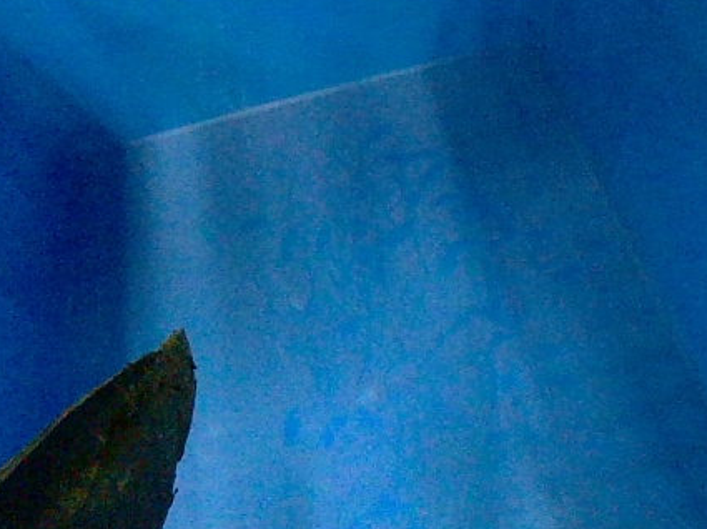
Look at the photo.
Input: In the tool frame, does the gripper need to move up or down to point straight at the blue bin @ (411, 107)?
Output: down
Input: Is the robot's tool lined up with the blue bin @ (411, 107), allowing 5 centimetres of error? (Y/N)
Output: N
